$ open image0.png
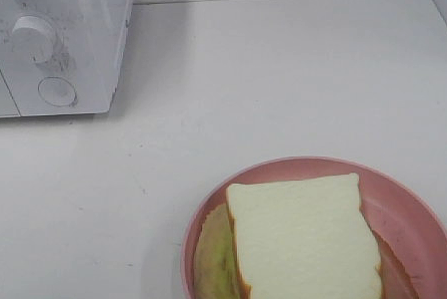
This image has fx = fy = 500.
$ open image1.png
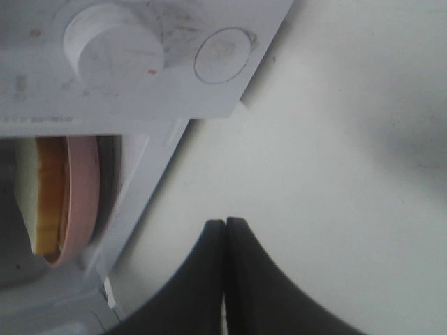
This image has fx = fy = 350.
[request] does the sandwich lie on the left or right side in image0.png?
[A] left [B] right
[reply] [B] right
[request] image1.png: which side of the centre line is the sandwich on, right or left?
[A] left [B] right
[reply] [A] left
